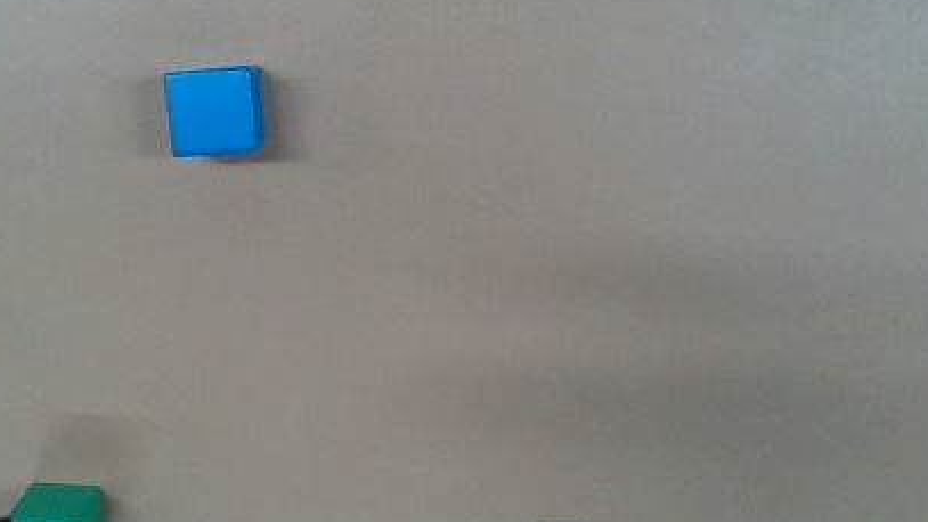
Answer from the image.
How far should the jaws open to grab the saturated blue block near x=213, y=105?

around 5.4 centimeters

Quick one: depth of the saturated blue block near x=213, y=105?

around 50.8 centimeters

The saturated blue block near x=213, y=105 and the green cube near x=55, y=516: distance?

around 29.2 centimeters

